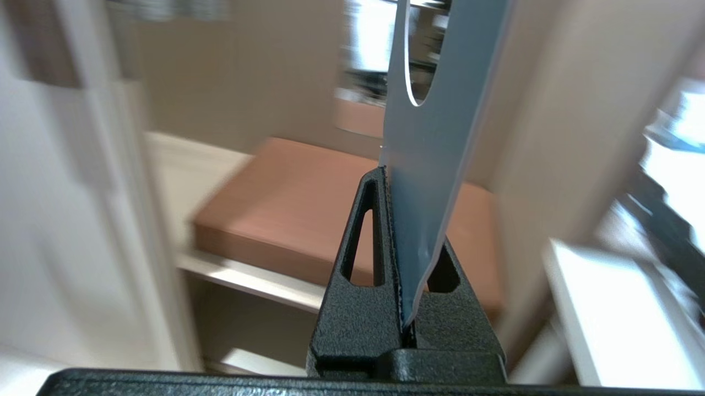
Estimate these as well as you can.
<question>Depth-wise, which is further back, the point at [319, 73] or the point at [570, 56]? Return JSON.</question>
<answer>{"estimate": "point at [319, 73]"}</answer>
<question>What's the 3D distance the point at [159, 26] to the point at [517, 154] (inches)? Return JSON.</question>
<answer>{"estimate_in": 38.9}</answer>
<question>What is the distance between the camera and the point at [211, 140] (inches)? Return JSON.</question>
<answer>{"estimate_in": 44.5}</answer>
<question>does the point at [159, 26] exceed 24 inches in distance from the camera
Return JSON.</question>
<answer>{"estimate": true}</answer>
<question>In this picture, how far from the camera is the point at [149, 289] (inches)? Return JSON.</question>
<answer>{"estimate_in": 25.1}</answer>
<question>The point at [517, 154]: more than 20 inches from the lens or not? Return JSON.</question>
<answer>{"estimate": true}</answer>
<question>depth of the point at [33, 218]
I need it in inches. Return JSON.</question>
<answer>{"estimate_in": 23.4}</answer>
